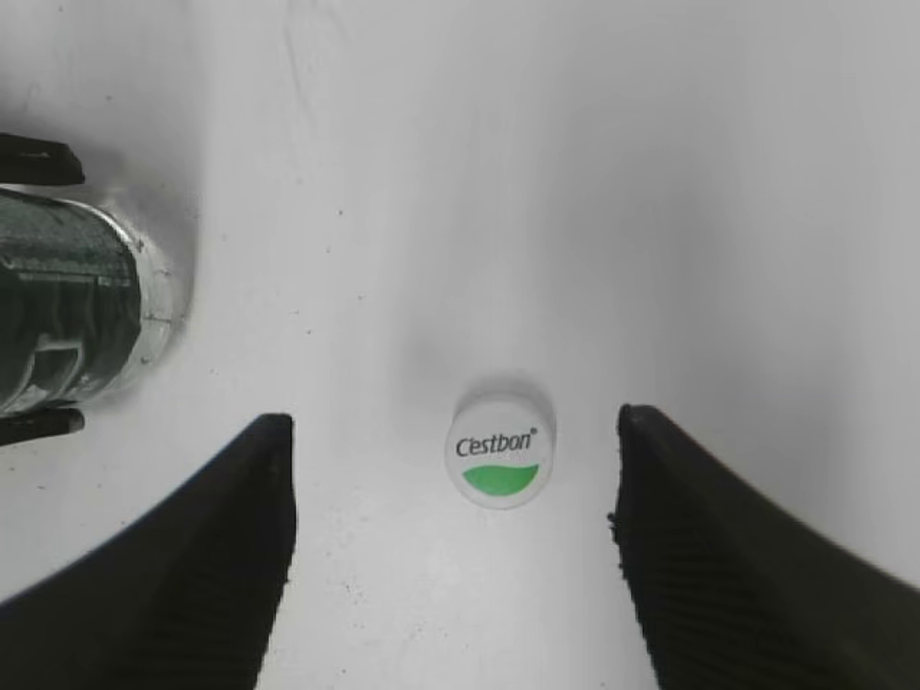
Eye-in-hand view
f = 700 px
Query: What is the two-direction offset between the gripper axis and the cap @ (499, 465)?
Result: right: 0.5in; down: 1.7in
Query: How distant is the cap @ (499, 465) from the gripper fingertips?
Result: 2.9in
